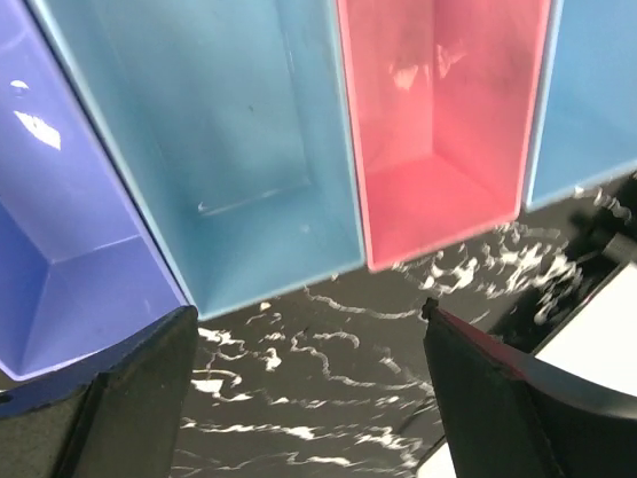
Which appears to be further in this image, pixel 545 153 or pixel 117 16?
pixel 545 153

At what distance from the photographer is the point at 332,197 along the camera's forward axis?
20.1cm

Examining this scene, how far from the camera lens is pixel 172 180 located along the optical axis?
215 mm

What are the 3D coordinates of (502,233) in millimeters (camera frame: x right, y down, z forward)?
(128, -4, 313)

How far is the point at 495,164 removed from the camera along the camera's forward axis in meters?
0.203

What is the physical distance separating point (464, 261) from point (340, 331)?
10.1 centimetres

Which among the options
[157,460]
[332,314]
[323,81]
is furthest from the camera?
[332,314]

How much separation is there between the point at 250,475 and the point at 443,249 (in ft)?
0.885

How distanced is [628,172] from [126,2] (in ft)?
1.069

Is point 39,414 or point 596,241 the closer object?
point 39,414

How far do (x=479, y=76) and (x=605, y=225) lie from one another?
217 millimetres

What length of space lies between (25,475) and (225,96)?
0.563 ft

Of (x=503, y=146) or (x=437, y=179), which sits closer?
(x=503, y=146)

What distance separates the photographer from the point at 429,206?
0.215 meters

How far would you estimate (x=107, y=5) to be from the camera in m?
0.169

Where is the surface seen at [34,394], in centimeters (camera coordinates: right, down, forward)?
(-5.0, 2.7, 7.6)

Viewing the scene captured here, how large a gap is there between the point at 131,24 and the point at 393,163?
0.142 metres

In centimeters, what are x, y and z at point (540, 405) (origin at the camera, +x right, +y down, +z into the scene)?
(3.6, 2.7, 7.3)

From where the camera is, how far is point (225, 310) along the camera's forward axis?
0.180 meters

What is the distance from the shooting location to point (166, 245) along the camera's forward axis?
0.507 feet

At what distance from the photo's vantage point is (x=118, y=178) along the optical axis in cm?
13.7

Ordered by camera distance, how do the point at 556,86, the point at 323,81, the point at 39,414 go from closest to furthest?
the point at 39,414 → the point at 323,81 → the point at 556,86

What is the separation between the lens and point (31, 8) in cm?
10.9
